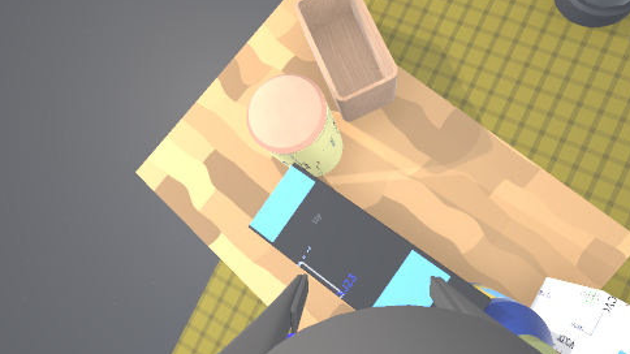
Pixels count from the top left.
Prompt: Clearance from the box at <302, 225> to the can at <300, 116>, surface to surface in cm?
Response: 1.1

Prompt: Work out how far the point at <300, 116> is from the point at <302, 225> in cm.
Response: 9.4

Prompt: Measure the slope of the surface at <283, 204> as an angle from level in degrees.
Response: 0

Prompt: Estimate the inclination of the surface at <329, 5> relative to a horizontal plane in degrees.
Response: 90

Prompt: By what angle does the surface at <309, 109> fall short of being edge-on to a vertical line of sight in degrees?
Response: 90

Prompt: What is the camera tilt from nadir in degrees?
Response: 18

